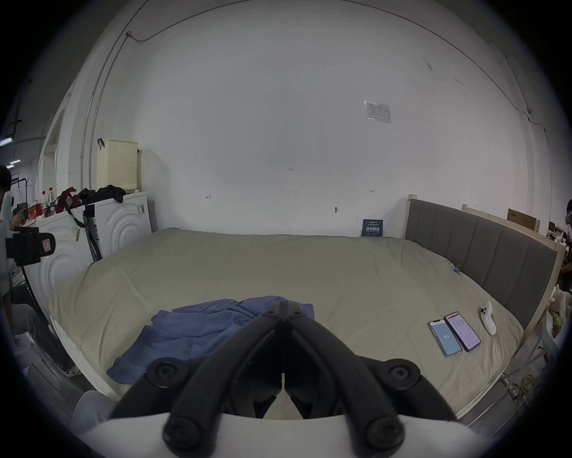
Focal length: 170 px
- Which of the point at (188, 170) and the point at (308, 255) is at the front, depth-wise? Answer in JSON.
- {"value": "point at (308, 255)"}
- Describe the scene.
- A bed with a greenish sheet and a grey padded headboard stands against a white wall. A crumpled blue cloth lies on the near side, and two phones and a white handheld object lie near the headboard. White front-loading machines stand to the left, and a black gripper is in the foreground.
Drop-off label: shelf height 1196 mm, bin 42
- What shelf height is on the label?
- The label gives a shelf height of 1196 mm.
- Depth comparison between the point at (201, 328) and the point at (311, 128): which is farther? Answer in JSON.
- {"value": "point at (311, 128)"}
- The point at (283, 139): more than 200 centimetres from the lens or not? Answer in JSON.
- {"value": false}
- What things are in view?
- A bed with a headboard, a blue cloth, two phones, a white handheld object, a small dark blue item by the wall, white machines and a black gripper.
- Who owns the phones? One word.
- Unknown
